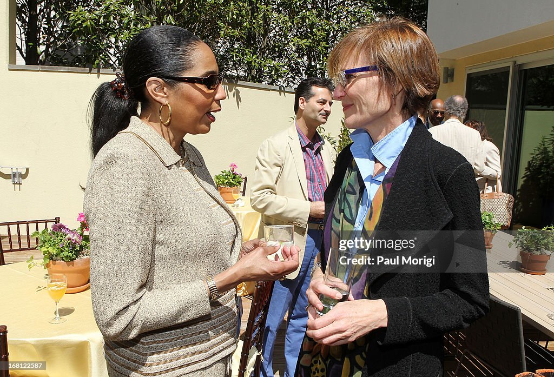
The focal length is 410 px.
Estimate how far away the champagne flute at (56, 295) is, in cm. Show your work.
Edges: (56, 274), (56, 323)
Actual span ≈ 23.8 cm
Apparent span = 323 - 274 = 49 px
Depth = focal length × actual span / apparent span = 410 × 23.8 / 49 = 199.1 cm
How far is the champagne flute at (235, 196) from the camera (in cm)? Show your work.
Edges: (236, 187), (236, 208)
Actual span ≈ 26.3 cm
Apparent span = 208 - 187 = 21 px
Depth = focal length × actual span / apparent span = 410 × 26.3 / 21 = 513.5 cm
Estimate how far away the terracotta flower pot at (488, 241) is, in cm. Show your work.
Edges: (489, 231), (489, 249)
Actual span ≈ 14.5 cm
Apparent span = 249 - 231 = 18 px
Depth = focal length × actual span / apparent span = 410 × 14.5 / 18 = 330.3 cm
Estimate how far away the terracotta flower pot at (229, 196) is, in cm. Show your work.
Edges: (218, 191), (240, 191)
Actual span ≈ 26.5 cm
Apparent span = 240 - 218 = 22 px
Depth = focal length × actual span / apparent span = 410 × 26.5 / 22 = 493.9 cm
